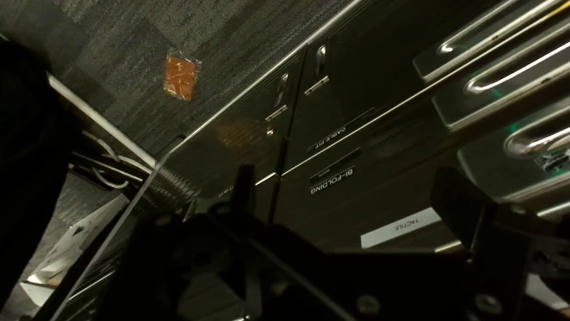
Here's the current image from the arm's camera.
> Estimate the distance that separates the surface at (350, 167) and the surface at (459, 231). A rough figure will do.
That's roughly 186 millimeters.
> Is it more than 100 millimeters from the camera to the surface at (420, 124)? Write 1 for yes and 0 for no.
1
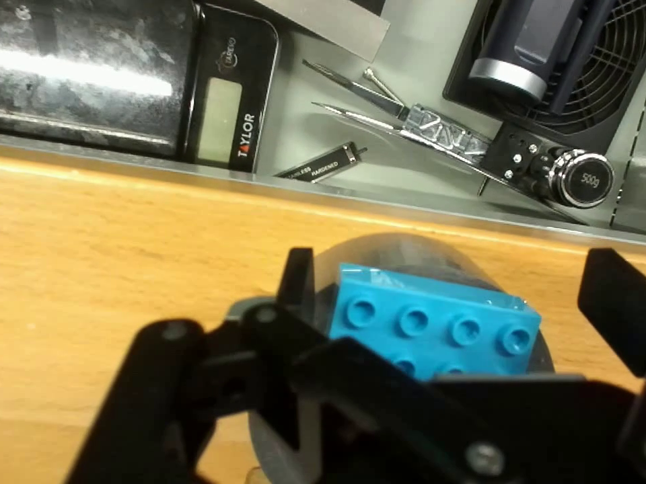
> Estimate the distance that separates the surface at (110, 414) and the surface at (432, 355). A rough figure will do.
That's roughly 99 millimeters.
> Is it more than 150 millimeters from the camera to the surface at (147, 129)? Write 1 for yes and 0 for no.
1
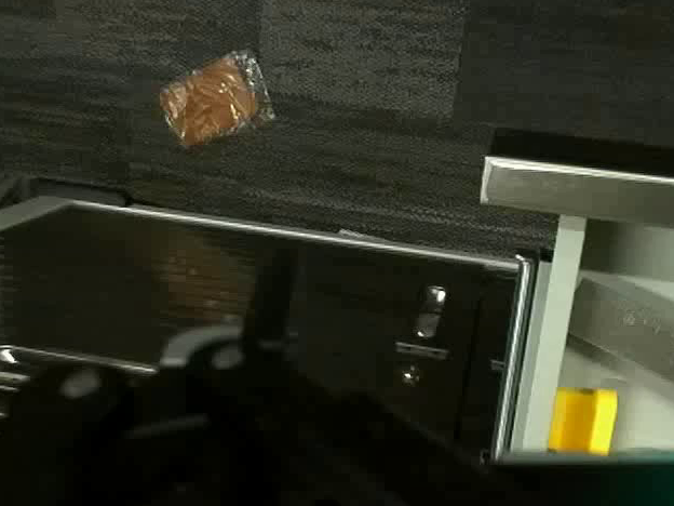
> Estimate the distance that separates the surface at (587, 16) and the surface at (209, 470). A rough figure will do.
That's roughly 1148 millimeters.
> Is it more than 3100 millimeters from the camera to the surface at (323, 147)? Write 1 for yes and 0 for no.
0
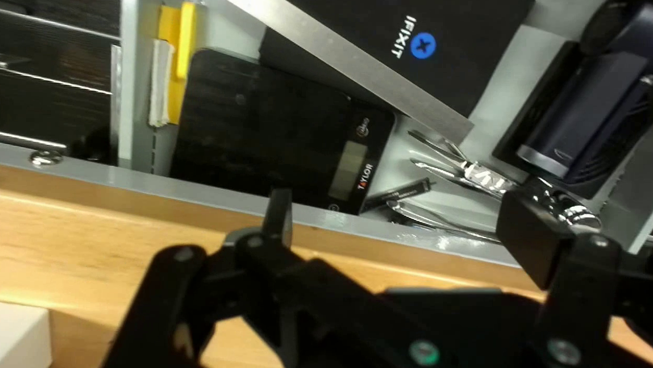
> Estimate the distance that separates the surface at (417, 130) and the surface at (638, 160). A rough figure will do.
That's roughly 247 millimeters.
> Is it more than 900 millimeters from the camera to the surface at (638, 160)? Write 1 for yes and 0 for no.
0
